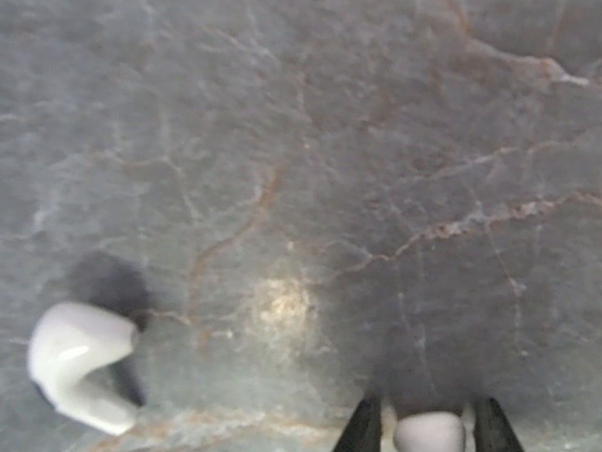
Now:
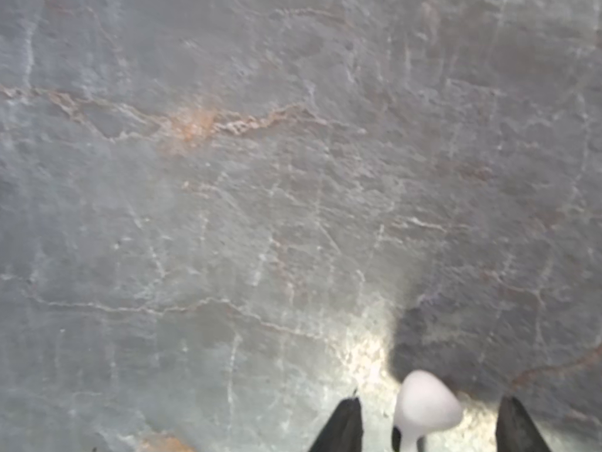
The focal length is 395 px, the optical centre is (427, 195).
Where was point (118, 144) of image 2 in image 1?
out of view
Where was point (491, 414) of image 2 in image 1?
[186, 319]
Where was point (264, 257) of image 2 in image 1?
out of view
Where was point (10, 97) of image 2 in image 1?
out of view
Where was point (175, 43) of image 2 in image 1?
out of view
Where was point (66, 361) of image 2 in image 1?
out of view
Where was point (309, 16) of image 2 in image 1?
out of view
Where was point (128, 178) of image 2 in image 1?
out of view
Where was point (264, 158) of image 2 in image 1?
out of view
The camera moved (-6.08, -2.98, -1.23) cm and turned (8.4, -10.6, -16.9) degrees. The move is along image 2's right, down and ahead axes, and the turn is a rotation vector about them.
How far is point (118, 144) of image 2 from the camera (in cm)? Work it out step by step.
Match in image 1: out of view, so can't triangulate
Estimated depth: about 12.1 cm
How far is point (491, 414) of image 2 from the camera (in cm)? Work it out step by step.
Match in image 1: (186, 319)
Lens distortion: small, but non-square pixels can throw off triangulation
Estimated depth: about 10.5 cm
